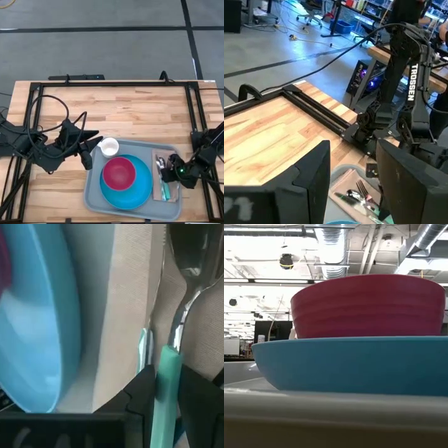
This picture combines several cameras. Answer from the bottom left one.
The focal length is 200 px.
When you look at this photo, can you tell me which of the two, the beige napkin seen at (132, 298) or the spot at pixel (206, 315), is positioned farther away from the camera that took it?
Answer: the beige napkin seen at (132, 298)
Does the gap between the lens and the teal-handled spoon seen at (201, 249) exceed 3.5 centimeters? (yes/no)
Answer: yes
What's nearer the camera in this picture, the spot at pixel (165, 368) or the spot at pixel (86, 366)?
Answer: the spot at pixel (165, 368)
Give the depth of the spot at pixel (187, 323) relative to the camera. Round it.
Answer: 9 centimeters
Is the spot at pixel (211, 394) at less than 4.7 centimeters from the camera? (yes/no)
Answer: no
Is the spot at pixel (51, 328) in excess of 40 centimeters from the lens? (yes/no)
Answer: no
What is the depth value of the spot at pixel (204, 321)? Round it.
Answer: 8 centimeters
